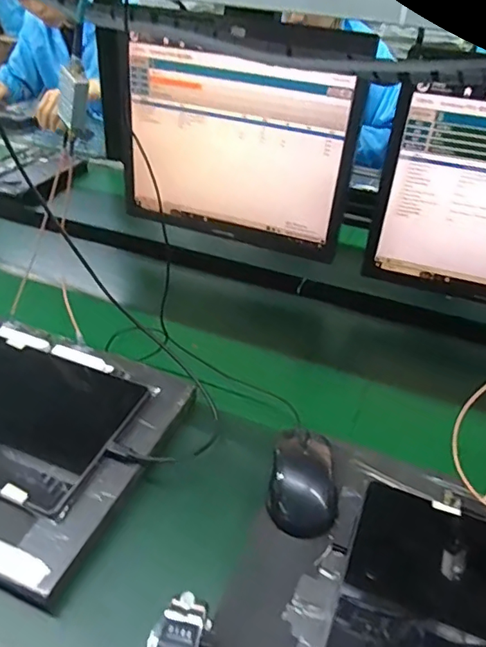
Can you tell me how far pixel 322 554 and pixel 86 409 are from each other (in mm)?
340

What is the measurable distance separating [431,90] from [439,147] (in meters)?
0.069

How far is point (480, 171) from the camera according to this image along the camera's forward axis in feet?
2.130

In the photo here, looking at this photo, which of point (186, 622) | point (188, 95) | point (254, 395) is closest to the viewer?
point (186, 622)

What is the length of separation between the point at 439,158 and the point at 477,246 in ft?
0.438

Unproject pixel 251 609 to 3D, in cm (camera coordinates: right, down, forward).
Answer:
(0.6, 22.4, 40.3)

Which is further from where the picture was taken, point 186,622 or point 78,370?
point 78,370

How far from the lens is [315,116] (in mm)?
694

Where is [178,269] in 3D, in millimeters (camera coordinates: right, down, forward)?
(-113, -94, 901)

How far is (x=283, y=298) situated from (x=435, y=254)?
0.273 meters

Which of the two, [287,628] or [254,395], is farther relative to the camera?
[254,395]

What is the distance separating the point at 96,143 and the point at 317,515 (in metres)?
1.209

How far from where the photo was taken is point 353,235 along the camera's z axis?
986 millimetres

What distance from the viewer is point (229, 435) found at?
1.849 ft

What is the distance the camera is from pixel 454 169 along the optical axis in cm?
65.5

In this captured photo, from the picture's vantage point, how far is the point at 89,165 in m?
1.179

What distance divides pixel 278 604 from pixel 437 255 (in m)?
0.514

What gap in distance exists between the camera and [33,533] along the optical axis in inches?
17.29

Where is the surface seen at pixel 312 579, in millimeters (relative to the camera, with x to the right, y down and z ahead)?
(57, 211, 423)

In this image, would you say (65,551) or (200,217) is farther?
(200,217)

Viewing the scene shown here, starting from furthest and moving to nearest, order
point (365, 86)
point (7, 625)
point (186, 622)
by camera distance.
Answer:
point (365, 86)
point (7, 625)
point (186, 622)

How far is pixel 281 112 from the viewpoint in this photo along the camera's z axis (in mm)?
709

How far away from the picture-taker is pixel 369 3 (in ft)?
1.103
